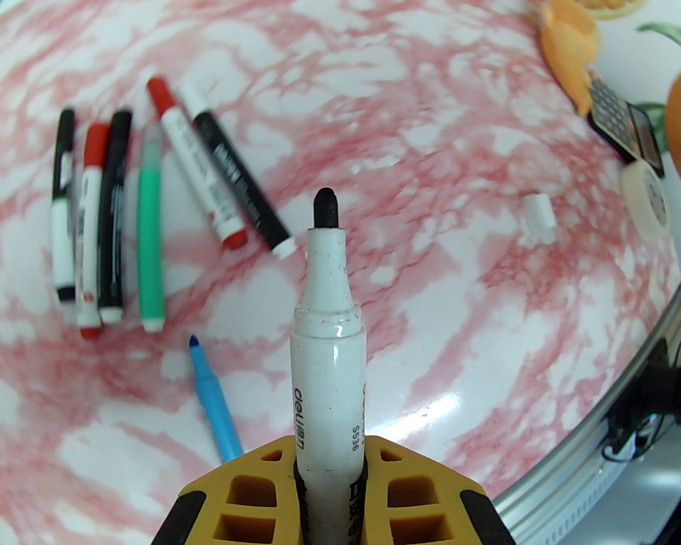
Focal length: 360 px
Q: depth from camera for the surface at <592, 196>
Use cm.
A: The surface at <592, 196> sits about 31.7 cm away.
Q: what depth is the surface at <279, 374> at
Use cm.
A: Somewhere near 20.6 cm.
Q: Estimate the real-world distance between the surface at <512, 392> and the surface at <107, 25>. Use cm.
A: About 47.9 cm.
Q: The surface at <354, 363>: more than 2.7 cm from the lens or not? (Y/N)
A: Y.
